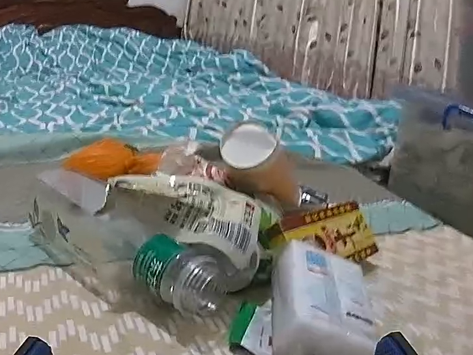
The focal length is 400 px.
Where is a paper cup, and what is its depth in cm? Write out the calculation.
Pixel: (258, 163)
Endpoints: (229, 179), (288, 157)
Size in the image = √((288 - 229)² + (179 - 157)²) = 63 px
Actual size ≈ 5.7 cm
Distance = focal length × actual size / size in the image = 400 × 5.7 / 63 = 36.2 cm
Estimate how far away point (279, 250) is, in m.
0.296
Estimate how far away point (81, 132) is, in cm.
68.6
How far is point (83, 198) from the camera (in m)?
0.310
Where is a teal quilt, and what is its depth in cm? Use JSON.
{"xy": [30, 84], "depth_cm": 130.7}
